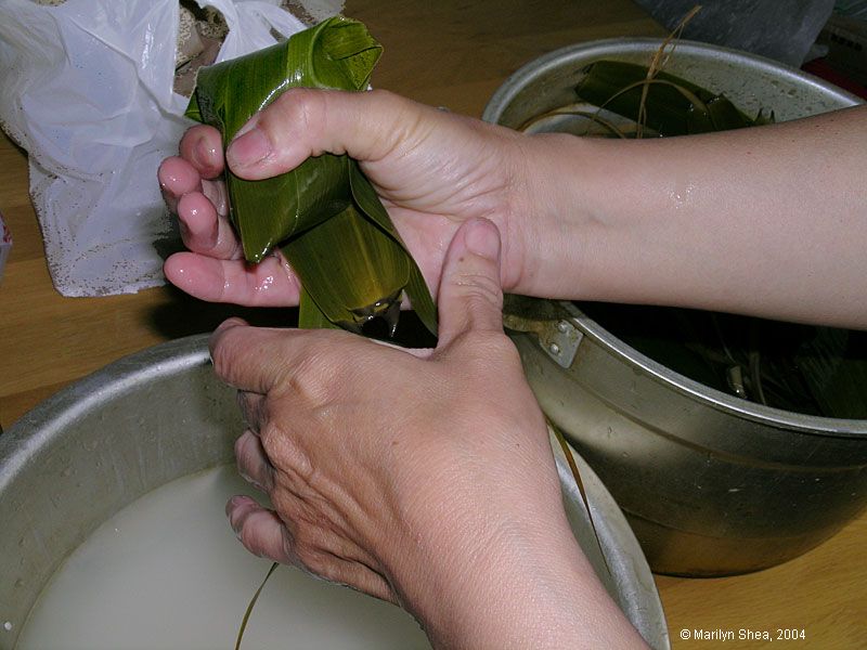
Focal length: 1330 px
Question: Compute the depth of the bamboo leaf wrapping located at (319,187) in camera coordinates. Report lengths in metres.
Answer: 0.511 meters

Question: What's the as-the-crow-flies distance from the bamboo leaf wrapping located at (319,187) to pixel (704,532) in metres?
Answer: 0.224 meters

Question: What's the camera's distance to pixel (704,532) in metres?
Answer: 0.573 meters

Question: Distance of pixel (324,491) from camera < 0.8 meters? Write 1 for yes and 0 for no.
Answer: 1

